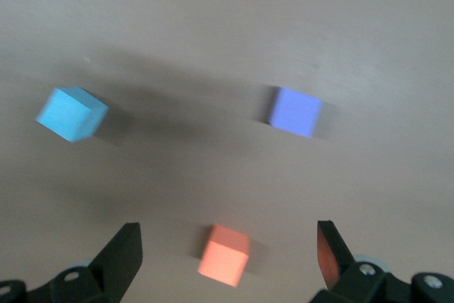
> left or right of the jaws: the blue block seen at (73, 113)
left
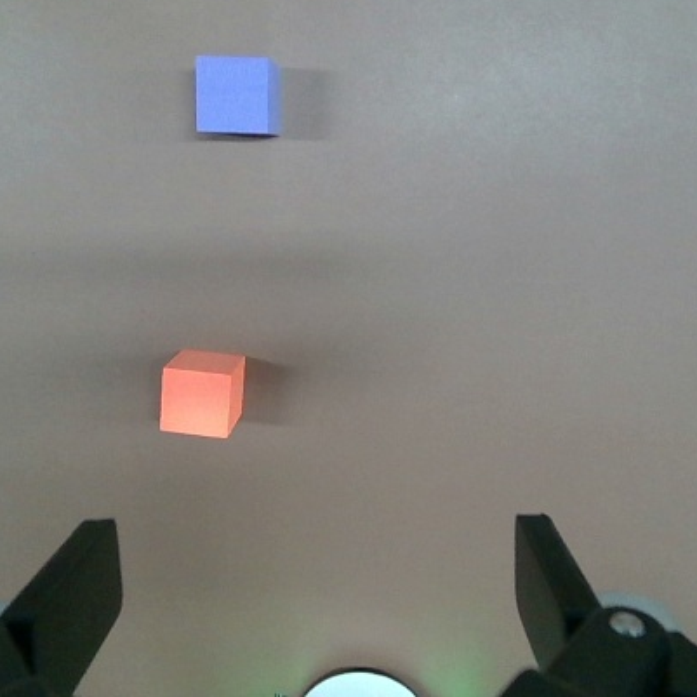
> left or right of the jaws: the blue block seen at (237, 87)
left
